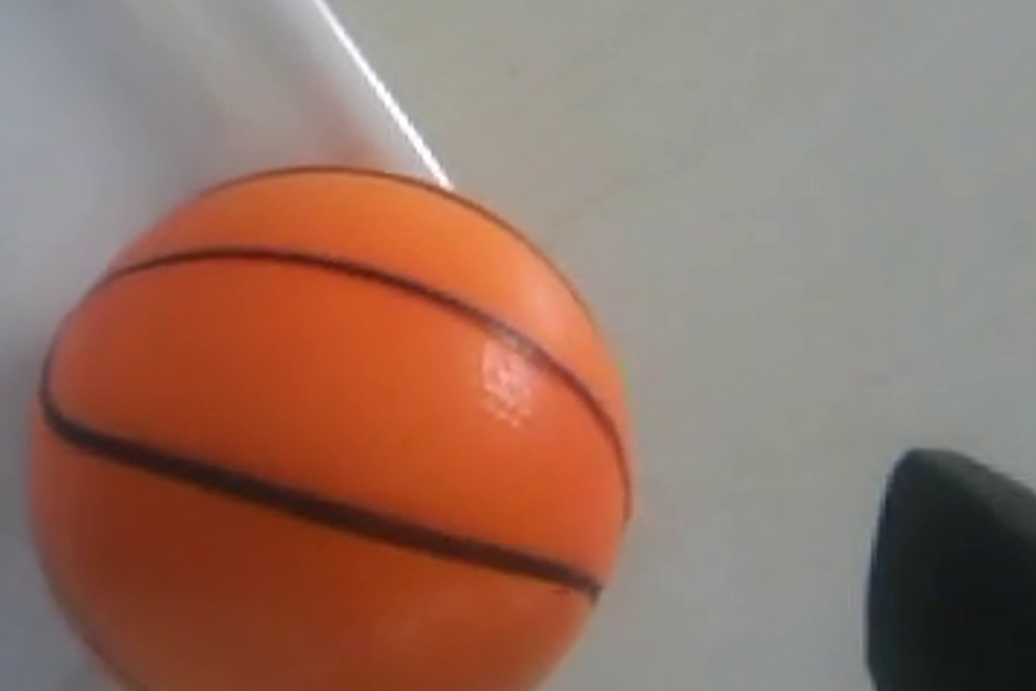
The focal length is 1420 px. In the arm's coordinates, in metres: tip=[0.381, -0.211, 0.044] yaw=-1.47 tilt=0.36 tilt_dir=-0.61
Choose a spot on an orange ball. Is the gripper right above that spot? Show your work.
Orange ball: pixel (331, 435)
Spot straight below the gripper: (399, 627)
Error right in the image ≈ -0.006 m
Error up in the image ≈ 0.017 m
Image right, in the arm's axes = (cos(yaw), sin(yaw)) = (cos(-1.47), sin(-1.47)) = (0.101, -0.995)
Image up, in the arm's axes = (-sin(yaw), cos(yaw)) = (0.995, 0.101)
Move = error right · image right + error up · image up = -0.006 · (0.101, -0.995) + 0.017 · (0.995, 0.101) = (0.016, 0.008) m
New position = tip + move = (0.381, -0.211) + (0.016, 0.008) = (0.397, -0.203) m
Length of the move = √(0.016² + 0.008²) = 0.018 m
Lined up (within 0.02 m)? 0.018 < 0.02, so yes
